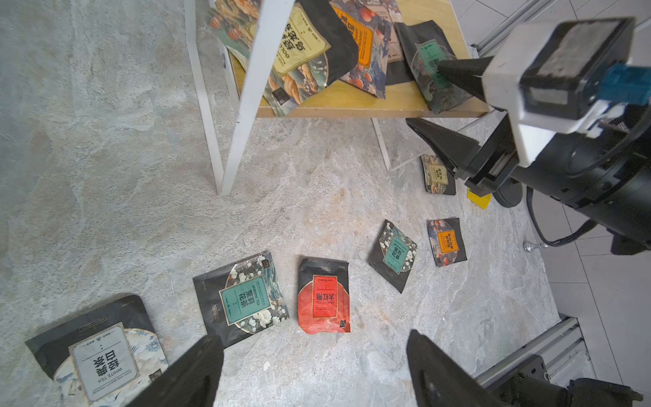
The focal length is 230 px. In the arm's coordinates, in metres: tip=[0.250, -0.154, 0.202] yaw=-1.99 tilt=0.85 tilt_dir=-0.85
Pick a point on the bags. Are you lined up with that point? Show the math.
Bags: at (324, 299)
Where the gripper would land if lowered vertically: (246, 306)
Gap right in the image ≈ 0.099 m
Gap up in the image ≈ 0.004 m
Image right, in the arm's axes = (cos(yaw), sin(yaw)) = (cos(-1.99), sin(-1.99)) = (-0.407, -0.913)
Image up, in the arm's axes = (-sin(yaw), cos(yaw)) = (0.913, -0.407)
Move = gap right × image right + gap up × image up = 0.099 × (-0.407, -0.913) + 0.004 × (0.913, -0.407) = (-0.037, -0.092) m
Goal = tip + move = (0.250, -0.154) + (-0.037, -0.092) = (0.213, -0.246) m
Distance to move = √((-0.037)² + (-0.092)²) = 0.099 m
Lined up (within 0.02 m)? 0.099 ≥ 0.02, so no
